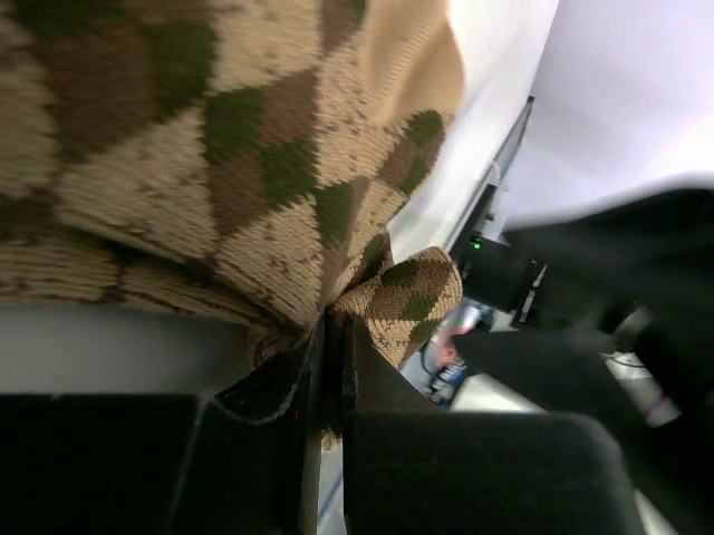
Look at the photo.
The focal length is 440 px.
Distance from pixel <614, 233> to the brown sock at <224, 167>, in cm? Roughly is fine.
13 cm.
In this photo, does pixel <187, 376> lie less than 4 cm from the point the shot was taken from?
No.
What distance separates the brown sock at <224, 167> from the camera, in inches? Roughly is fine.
3 in.
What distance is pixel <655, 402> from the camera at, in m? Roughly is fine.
0.18 m.
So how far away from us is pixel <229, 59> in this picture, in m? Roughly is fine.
0.07 m.
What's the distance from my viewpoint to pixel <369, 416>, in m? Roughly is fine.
0.03 m.
